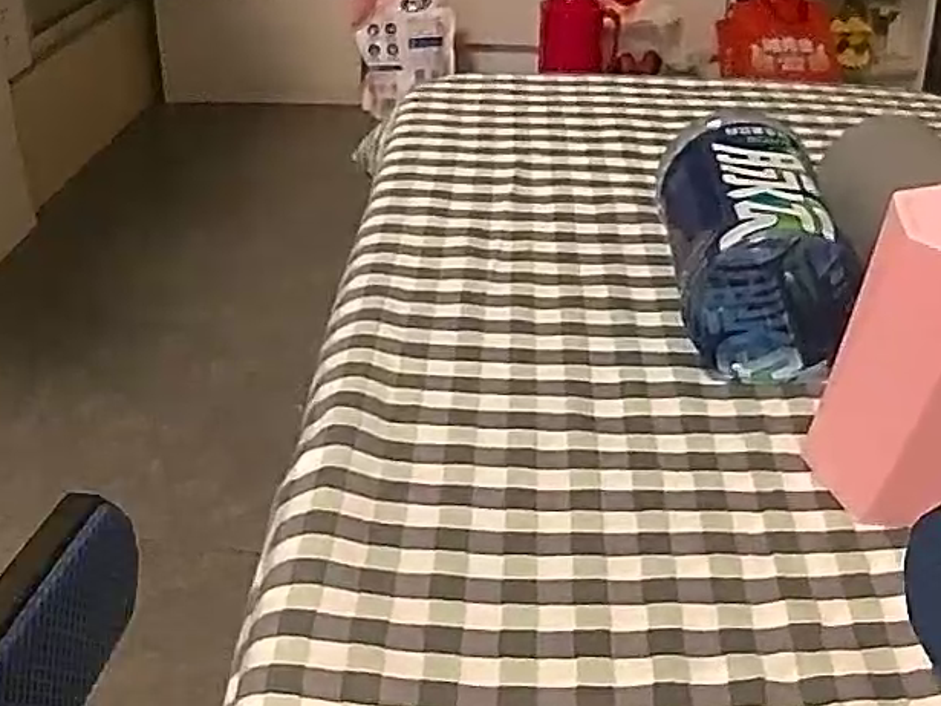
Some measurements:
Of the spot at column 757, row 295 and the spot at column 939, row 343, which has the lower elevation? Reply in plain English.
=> Of the spot at column 757, row 295 and the spot at column 939, row 343, the spot at column 757, row 295 is lower.
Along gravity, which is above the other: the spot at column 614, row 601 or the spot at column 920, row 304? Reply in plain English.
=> The one that's higher is the spot at column 920, row 304.
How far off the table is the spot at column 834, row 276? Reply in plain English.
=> Measured up from the table, the spot at column 834, row 276 is at 0.046 meters.
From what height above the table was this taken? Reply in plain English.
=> The camera is 0.210 meters above the table.
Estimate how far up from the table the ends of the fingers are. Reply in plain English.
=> The fingertips are 0.116 meters off the table.
